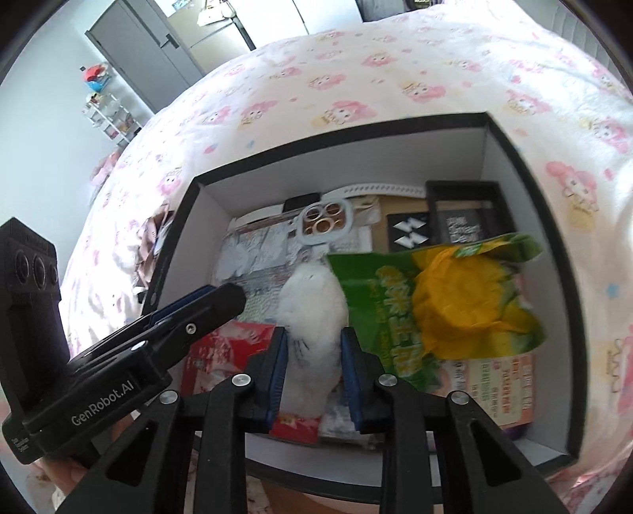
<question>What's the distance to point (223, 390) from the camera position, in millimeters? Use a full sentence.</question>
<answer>Seen from the camera, point (223, 390) lies at a depth of 71 mm.</answer>
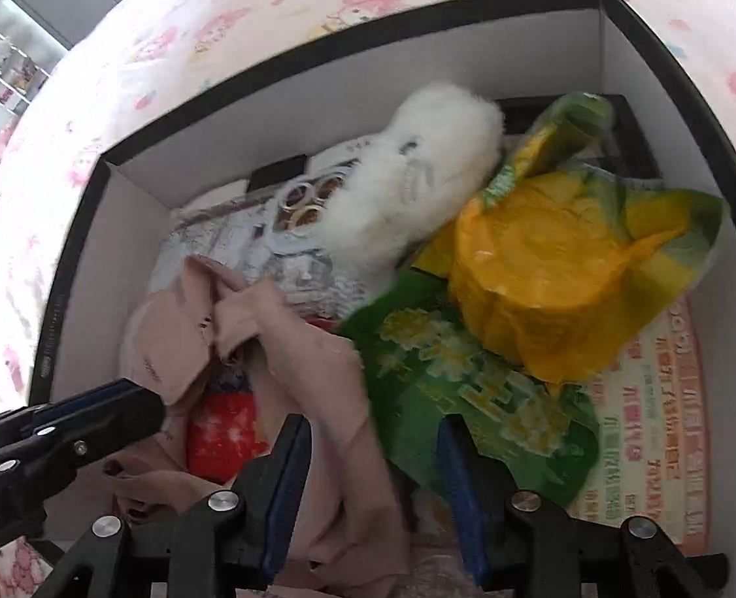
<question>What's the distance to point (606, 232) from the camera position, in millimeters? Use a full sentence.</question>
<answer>Seen from the camera, point (606, 232) lies at a depth of 91 mm.</answer>
